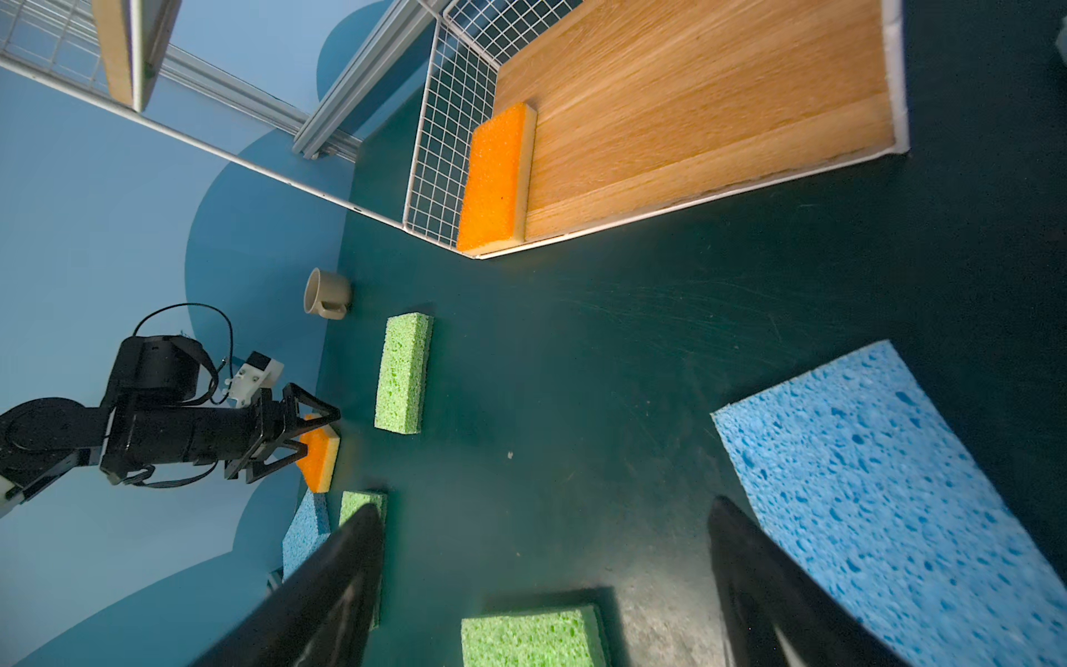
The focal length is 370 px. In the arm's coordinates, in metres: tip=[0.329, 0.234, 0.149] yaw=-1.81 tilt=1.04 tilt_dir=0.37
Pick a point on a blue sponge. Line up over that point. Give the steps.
Blue sponge: at (876, 501)
Where the gripper would land: (721, 479)
Offset right in the image ~ 0.059 m
Offset up in the image ~ -0.003 m
Image right, in the arm's axes = (cos(yaw), sin(yaw)) = (cos(-1.81), sin(-1.81)) = (-0.237, -0.972)
Image up, in the arm's axes = (-sin(yaw), cos(yaw)) = (0.972, -0.237)
Move = offset right * image right + offset up * image up = 0.059 * (-0.237, -0.972) + (-0.003) * (0.972, -0.237) = (-0.017, -0.057) m
Goal = tip + move = (0.329, 0.234) + (-0.017, -0.057) = (0.312, 0.177) m
Distance to move = sqrt((-0.017)**2 + (-0.057)**2) = 0.059 m
Lined up before moving (within 0.02 m)? 0.059 >= 0.02, so no
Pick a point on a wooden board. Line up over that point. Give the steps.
Wooden board: at (687, 98)
Where the gripper would land: (721, 479)
Offset right in the image ~ 0.017 m, after correcting for the viewing angle (in raw pixels, the point is left of the landing spot)
Offset up in the image ~ 0.203 m
Image right, in the arm's axes = (cos(yaw), sin(yaw)) = (cos(-1.81), sin(-1.81)) = (-0.237, -0.972)
Image up, in the arm's axes = (-sin(yaw), cos(yaw)) = (0.972, -0.237)
Move = offset right * image right + offset up * image up = 0.017 * (-0.237, -0.972) + 0.203 * (0.972, -0.237) = (0.193, -0.065) m
Goal = tip + move = (0.329, 0.234) + (0.193, -0.065) = (0.522, 0.169) m
Distance to move = sqrt(0.193**2 + (-0.065)**2) = 0.204 m
Lined up before moving (within 0.02 m)? 0.204 >= 0.02, so no
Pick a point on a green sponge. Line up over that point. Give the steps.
Green sponge: at (402, 378)
Where the gripper would land: (721, 479)
Offset right in the image ~ -0.301 m
Offset up in the image ~ 0.076 m
Image right, in the arm's axes = (cos(yaw), sin(yaw)) = (cos(-1.81), sin(-1.81)) = (-0.237, -0.972)
Image up, in the arm's axes = (-sin(yaw), cos(yaw)) = (0.972, -0.237)
Move = offset right * image right + offset up * image up = -0.301 * (-0.237, -0.972) + 0.076 * (0.972, -0.237) = (0.145, 0.275) m
Goal = tip + move = (0.329, 0.234) + (0.145, 0.275) = (0.474, 0.509) m
Distance to move = sqrt(0.145**2 + 0.275**2) = 0.311 m
Lined up before moving (within 0.02 m)? 0.311 >= 0.02, so no
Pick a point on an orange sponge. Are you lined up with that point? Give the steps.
Orange sponge: at (502, 144)
Where the gripper would land: (721, 479)
Offset right in the image ~ -0.131 m
Offset up in the image ~ 0.244 m
Image right, in the arm's axes = (cos(yaw), sin(yaw)) = (cos(-1.81), sin(-1.81)) = (-0.237, -0.972)
Image up, in the arm's axes = (-sin(yaw), cos(yaw)) = (0.972, -0.237)
Move = offset right * image right + offset up * image up = -0.131 * (-0.237, -0.972) + 0.244 * (0.972, -0.237) = (0.268, 0.070) m
Goal = tip + move = (0.329, 0.234) + (0.268, 0.070) = (0.597, 0.304) m
Distance to move = sqrt(0.268**2 + 0.070**2) = 0.277 m
Lined up (within 0.02 m)? 0.277 >= 0.02, so no
